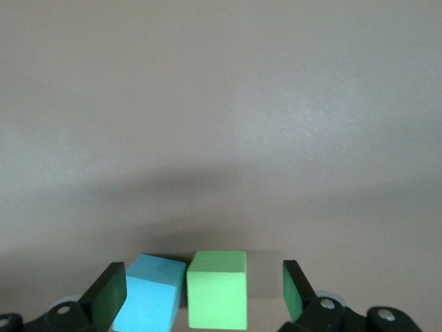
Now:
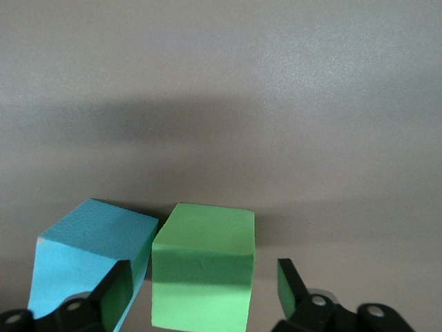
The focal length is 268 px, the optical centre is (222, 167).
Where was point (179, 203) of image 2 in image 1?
[198, 250]
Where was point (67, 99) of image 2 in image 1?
[129, 193]
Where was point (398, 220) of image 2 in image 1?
[336, 247]
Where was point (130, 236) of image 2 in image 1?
[171, 273]
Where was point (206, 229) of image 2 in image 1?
[216, 262]
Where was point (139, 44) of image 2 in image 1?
[169, 160]
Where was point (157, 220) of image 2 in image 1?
[185, 263]
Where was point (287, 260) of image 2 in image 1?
on the gripper
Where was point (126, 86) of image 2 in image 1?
[163, 183]
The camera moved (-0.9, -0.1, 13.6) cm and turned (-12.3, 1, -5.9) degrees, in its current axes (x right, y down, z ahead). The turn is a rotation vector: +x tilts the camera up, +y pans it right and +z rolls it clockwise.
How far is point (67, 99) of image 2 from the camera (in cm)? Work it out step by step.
Same point in image 1: (129, 193)
Lens distortion: small
Without the rotation = (129, 193) rotated by (12.3, -1, 5.9) degrees = (124, 125)
Disparity in x = 124 - 67 = 57 px
Pixels from centre = 124 - 222 = -98 px
Depth = (focal length · move right - pixels from centre · move ahead) / disparity = (268 · (-0.9) - (-98) · 13.6) / 57 = (-241.2 - (-1332.8)) / 57 = 1091.6 / 57 = 19.2 cm
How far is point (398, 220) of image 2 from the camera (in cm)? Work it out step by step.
Same point in image 1: (336, 247)
Lens distortion: small
Without the rotation = (336, 247) rotated by (12.3, -1, 5.9) degrees = (320, 197)
Disparity in x = 320 - 398 = -78 px
Pixels from centre = 320 - 222 = 98 px
Depth = (focal length · move right - pixels from centre · move ahead) / disparity = (268 · (-0.9) - 98 · 13.6) / (-78) = (-241.2 - 1332.8) / (-78) = -1574 / (-78) = 20.2 cm
